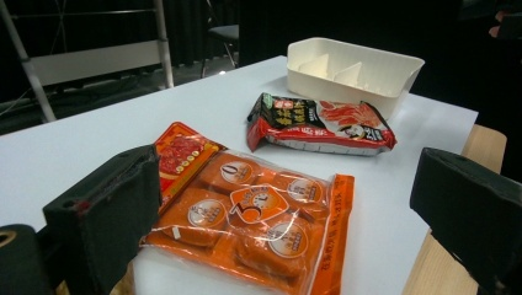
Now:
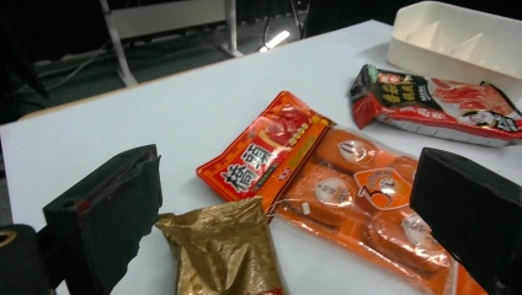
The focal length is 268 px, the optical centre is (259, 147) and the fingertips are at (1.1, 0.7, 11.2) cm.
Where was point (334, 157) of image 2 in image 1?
[214, 180]
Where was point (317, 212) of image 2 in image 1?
[187, 234]
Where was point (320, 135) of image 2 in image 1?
[206, 161]
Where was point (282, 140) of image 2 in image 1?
[169, 169]
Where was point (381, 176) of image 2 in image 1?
[257, 192]
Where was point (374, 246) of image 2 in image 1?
[242, 260]
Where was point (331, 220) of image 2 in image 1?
[202, 241]
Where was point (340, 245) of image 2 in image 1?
[209, 265]
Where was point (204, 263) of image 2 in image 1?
out of view
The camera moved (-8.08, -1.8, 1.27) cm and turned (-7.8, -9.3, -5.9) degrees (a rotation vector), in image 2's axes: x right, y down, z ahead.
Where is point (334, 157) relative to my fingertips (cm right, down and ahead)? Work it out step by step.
Match in image 1: (214, 180)
Lens distortion: small
With the camera's turn undone = (214, 180) rotated by (7.8, 9.3, 5.9) degrees = (257, 141)
Parallax in x = 257 - 334 = -77 px
Pixels from centre = 257 - 259 = -2 px
Depth = (focal length · move right - pixels from centre · move ahead) / parallax = (268 · (-8.08) - (-2) · 1.27) / (-77) = (-2165.44 - (-2.54)) / (-77) = -2162.9 / (-77) = 28.1 cm
Right of the camera = (x - centre x) · depth / focal length = (334 - 259) · 28.1 / 268 = 7.9 cm
Down from the camera = (y - centre y) · depth / focal length = (157 - 147) · 28.1 / 268 = 1.0 cm
Offset = (right, down, depth) - fingertips = (7.9, 1.0, 28.1) - (1.1, 0.7, 11.2) = (6.8, 0.3, 16.9) cm
If I closed now, would that point be between the fingertips? no
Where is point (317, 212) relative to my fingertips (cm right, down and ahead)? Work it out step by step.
Match in image 1: (187, 234)
Lens distortion: small
With the camera's turn undone = (187, 234) rotated by (7.8, 9.3, 5.9) degrees = (227, 188)
Parallax in x = 227 - 317 = -90 px
Pixels from centre = 227 - 259 = -32 px
Depth = (focal length · move right - pixels from centre · move ahead) / parallax = (268 · (-8.08) - (-32) · 1.27) / (-90) = (-2165.44 - (-40.64)) / (-90) = -2124.8 / (-90) = 23.6 cm
Right of the camera = (x - centre x) · depth / focal length = (317 - 259) · 23.6 / 268 = 5.1 cm
Down from the camera = (y - centre y) · depth / focal length = (212 - 147) · 23.6 / 268 = 5.7 cm
Offset = (right, down, depth) - fingertips = (5.1, 5.7, 23.6) - (1.1, 0.7, 11.2) = (4.0, 5.0, 12.4) cm
If I closed now, would that point be between the fingertips? no
